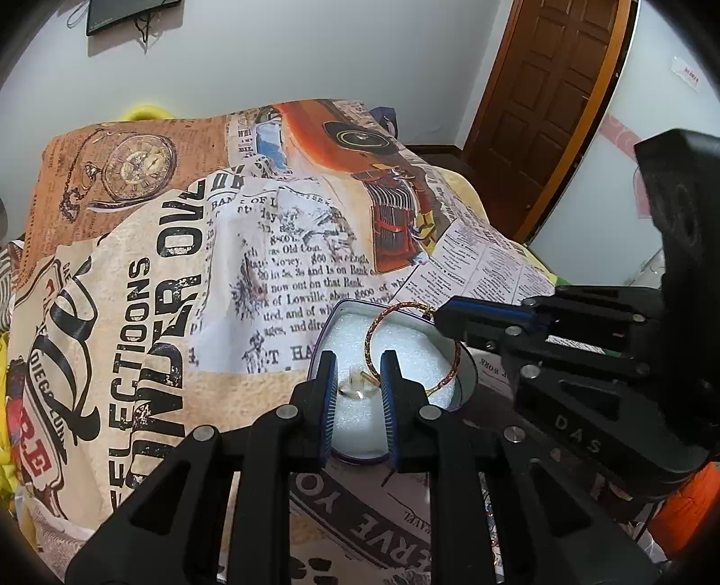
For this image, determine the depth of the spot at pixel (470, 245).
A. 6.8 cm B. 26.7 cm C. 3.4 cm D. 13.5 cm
B.
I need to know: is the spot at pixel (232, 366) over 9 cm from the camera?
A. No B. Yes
B.
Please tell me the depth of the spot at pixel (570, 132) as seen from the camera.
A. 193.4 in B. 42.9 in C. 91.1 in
B.
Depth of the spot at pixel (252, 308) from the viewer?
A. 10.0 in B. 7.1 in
B.
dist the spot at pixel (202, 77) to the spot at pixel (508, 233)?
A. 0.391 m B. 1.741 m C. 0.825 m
B.
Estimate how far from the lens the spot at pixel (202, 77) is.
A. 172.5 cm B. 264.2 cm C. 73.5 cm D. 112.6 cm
C.
